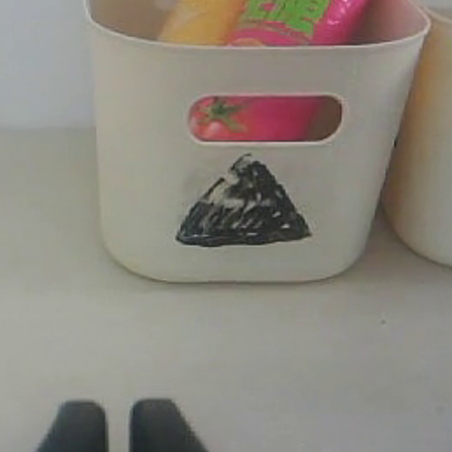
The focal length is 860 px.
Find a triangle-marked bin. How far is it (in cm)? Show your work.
Position in the image: (197, 209)
Edges: (97, 108), (402, 108)
Size in the image = 402 - 97 = 305 px
Real size ≈ 15.6 cm
Depth = focal length * real size / size in the image = 860 * 15.6 / 305 = 44.0 cm
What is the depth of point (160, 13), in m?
0.643
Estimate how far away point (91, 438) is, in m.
0.098
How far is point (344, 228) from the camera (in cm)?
47.6
